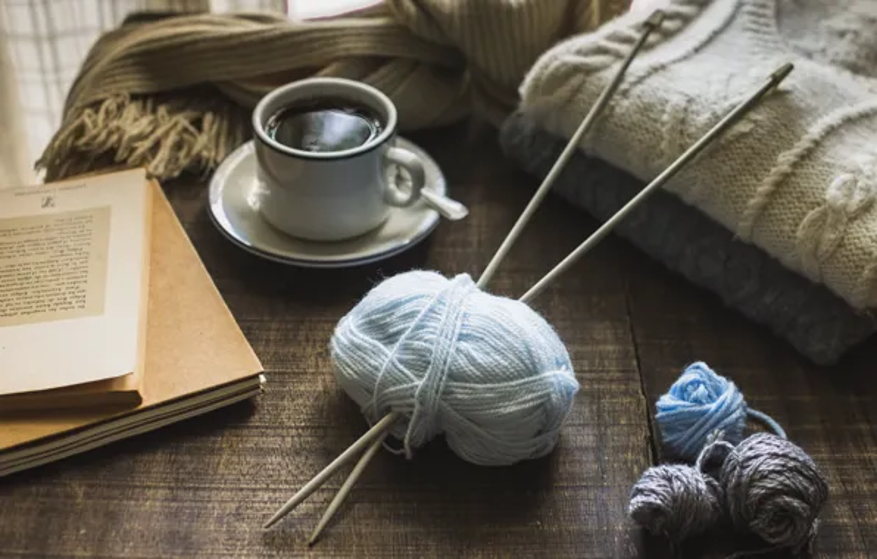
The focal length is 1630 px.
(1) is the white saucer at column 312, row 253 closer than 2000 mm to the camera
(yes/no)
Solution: Yes.
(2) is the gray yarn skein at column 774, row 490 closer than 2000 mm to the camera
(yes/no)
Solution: Yes.
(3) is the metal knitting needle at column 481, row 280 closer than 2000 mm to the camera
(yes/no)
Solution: Yes.
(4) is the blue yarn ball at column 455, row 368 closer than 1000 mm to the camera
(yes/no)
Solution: Yes.
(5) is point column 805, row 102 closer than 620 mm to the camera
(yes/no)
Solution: No.
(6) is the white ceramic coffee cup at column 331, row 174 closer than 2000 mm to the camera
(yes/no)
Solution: Yes.
